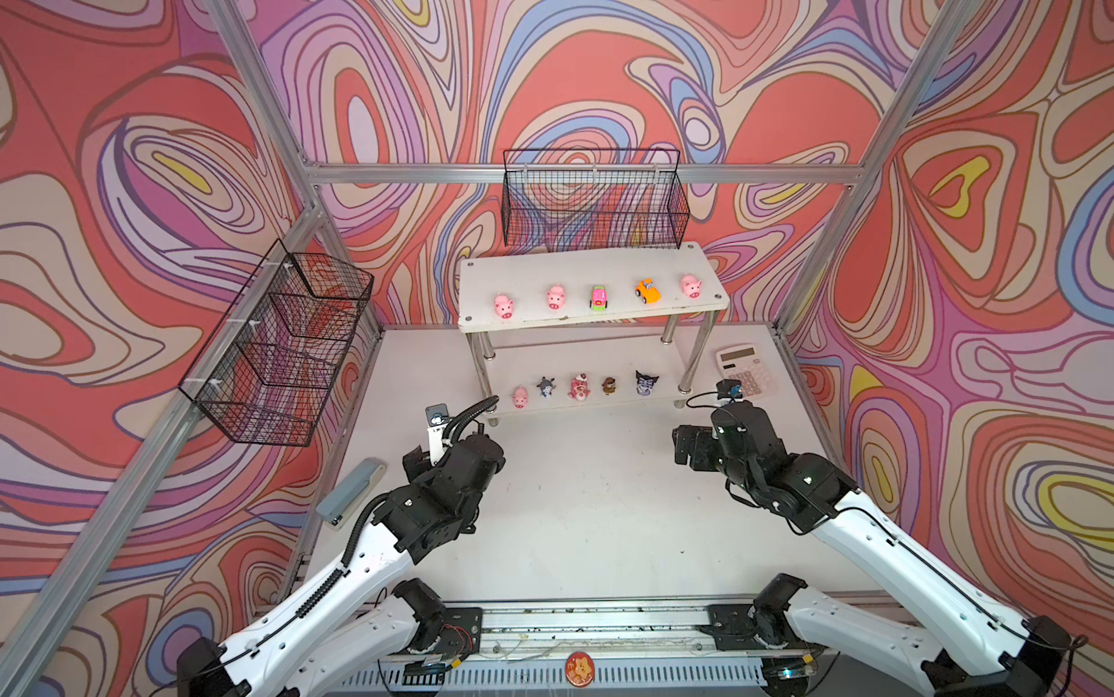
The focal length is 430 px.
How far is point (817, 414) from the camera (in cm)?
110.1
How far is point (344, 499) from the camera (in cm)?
84.9
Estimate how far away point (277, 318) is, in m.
0.79
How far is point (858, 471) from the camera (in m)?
0.97
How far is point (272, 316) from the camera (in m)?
0.79
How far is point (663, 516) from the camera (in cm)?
88.9
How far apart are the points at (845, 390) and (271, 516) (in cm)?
125.3
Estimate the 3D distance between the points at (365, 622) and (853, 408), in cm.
104.9
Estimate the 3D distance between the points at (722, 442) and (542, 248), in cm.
69.2
